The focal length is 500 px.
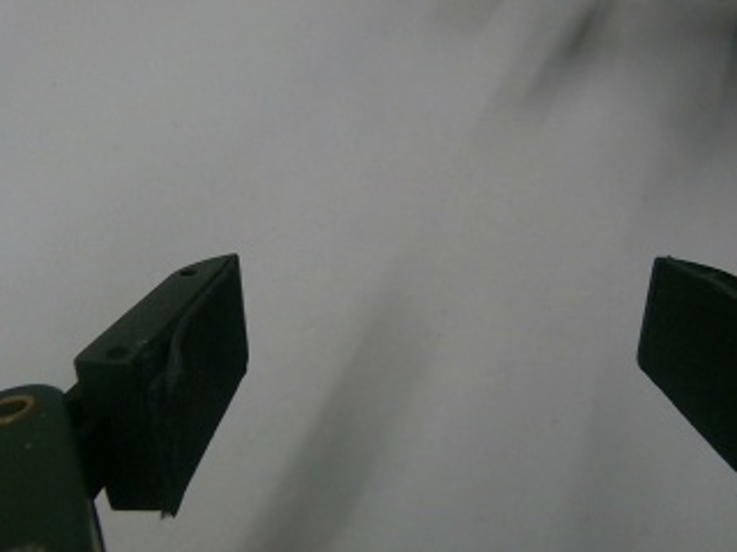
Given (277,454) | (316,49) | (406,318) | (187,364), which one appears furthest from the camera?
(316,49)

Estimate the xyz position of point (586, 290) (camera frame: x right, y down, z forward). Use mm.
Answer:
(84, 6, 189)

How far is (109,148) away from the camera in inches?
7.99

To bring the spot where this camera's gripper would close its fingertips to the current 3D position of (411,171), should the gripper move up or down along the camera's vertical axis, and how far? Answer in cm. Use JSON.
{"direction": "up", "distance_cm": 4.6}

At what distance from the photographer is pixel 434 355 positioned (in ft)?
0.565

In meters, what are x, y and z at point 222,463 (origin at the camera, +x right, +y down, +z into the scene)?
(-0.044, 0.056, 0.151)

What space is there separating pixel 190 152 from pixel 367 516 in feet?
0.498

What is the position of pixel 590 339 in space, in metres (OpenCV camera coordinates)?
(0.082, 0.023, 0.179)

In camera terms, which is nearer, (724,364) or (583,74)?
(724,364)

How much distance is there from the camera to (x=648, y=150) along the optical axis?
0.745ft

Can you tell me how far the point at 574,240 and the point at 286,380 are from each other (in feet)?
0.412

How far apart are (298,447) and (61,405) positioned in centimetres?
9.8

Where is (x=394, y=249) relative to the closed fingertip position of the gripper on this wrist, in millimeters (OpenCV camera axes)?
(-5, -12, 80)

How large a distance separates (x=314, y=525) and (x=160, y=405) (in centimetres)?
9.4

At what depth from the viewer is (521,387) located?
0.555 feet

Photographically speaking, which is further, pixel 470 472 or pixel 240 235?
pixel 240 235

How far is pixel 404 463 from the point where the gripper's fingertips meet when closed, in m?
0.072

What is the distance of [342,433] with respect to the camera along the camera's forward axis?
0.158m

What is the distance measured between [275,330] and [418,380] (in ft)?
0.169

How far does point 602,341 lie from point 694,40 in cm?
20.4

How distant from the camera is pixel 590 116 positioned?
0.234m

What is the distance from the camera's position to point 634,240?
20.2 cm

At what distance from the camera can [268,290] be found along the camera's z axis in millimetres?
179

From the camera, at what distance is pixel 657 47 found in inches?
10.36

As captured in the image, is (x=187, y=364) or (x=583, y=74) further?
(x=583, y=74)

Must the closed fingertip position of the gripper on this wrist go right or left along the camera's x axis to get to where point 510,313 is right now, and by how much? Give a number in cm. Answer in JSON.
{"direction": "right", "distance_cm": 3.7}

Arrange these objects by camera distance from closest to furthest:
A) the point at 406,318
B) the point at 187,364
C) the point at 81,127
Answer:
the point at 187,364 → the point at 406,318 → the point at 81,127
